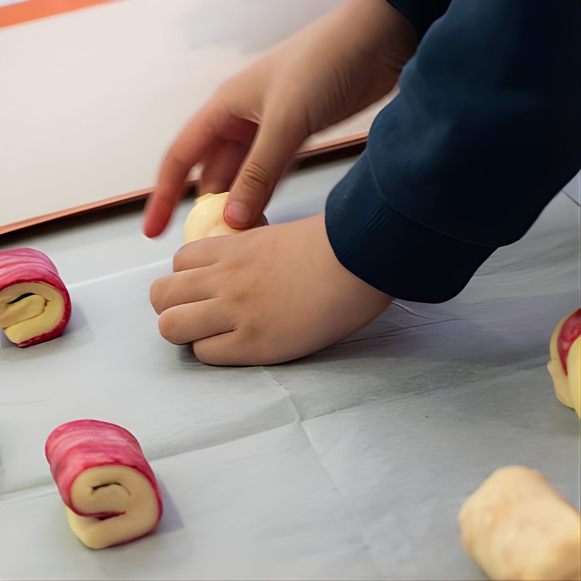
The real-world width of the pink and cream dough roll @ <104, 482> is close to 30 mm.
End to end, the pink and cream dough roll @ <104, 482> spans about 45 mm.
